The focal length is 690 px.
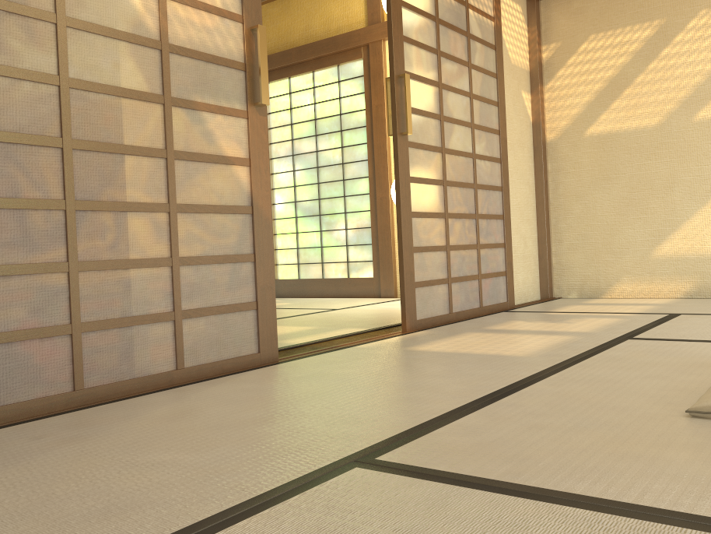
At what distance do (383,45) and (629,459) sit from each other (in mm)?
5155

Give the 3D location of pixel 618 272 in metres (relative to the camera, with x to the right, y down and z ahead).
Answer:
(1.86, 0.04, 4.90)

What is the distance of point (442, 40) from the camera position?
3.84 meters

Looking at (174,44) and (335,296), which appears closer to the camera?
(174,44)

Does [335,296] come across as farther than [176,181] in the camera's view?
Yes

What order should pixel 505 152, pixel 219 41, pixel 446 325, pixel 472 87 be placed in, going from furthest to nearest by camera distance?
pixel 505 152 > pixel 472 87 > pixel 446 325 > pixel 219 41

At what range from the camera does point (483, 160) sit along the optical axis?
4219 millimetres

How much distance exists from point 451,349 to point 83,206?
4.87ft

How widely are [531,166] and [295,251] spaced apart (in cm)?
253

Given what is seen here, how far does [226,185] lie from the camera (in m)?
2.51

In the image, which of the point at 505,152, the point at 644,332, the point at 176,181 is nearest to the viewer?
the point at 176,181

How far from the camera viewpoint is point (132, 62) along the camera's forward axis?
2.19 meters

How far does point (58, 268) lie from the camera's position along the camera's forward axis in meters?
1.97

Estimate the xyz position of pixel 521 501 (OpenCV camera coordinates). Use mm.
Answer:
(264, 373, 1106)

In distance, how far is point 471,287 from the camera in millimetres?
4040

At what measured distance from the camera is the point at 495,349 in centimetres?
271

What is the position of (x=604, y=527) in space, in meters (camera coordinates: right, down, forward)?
(0.35, 0.37, 0.99)

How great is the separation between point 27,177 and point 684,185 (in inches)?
163

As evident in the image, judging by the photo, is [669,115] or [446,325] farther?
[669,115]

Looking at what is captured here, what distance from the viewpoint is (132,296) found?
7.14 feet

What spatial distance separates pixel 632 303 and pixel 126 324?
11.0ft

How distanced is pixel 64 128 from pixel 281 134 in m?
4.82

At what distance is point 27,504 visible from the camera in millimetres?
1200
